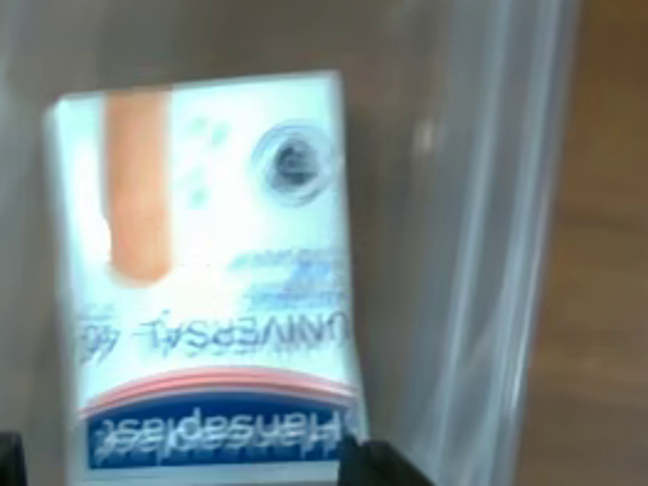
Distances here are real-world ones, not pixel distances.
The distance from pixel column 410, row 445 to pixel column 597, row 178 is 0.102 meters.
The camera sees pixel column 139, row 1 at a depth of 0.260 meters.
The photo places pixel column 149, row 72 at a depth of 0.259 meters.
